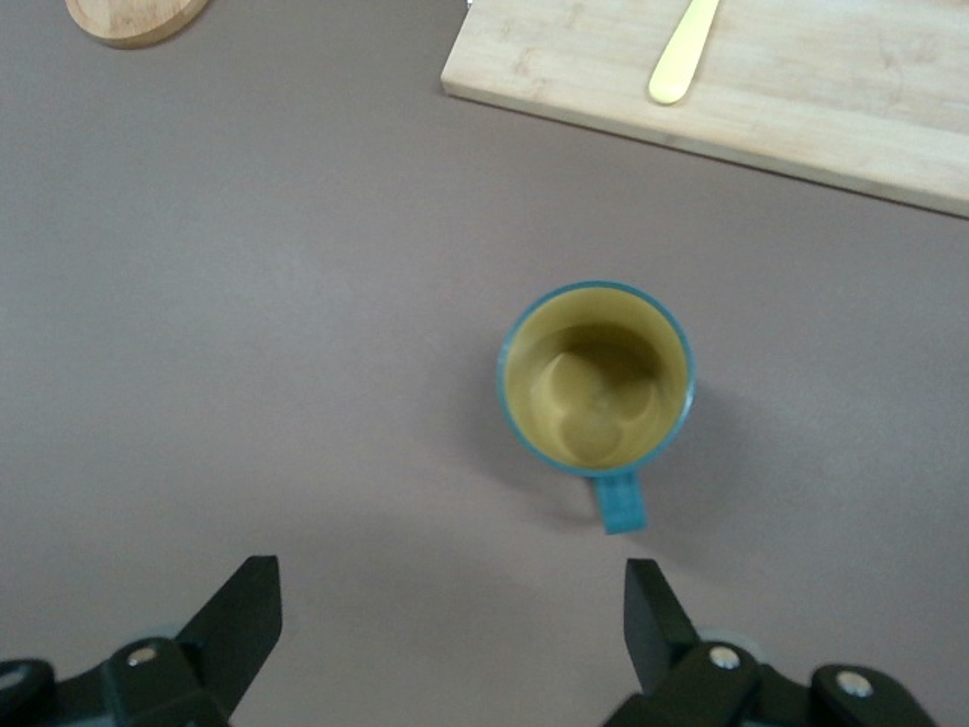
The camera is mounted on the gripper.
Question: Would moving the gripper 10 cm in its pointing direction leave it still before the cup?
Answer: yes

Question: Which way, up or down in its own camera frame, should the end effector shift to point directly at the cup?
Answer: To aim directly at the cup, the end effector must shift, in its own camera frame, up.

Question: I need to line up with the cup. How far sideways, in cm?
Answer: The left/right gap between the gripper fingers and the cup measures 7.2 cm to the right.

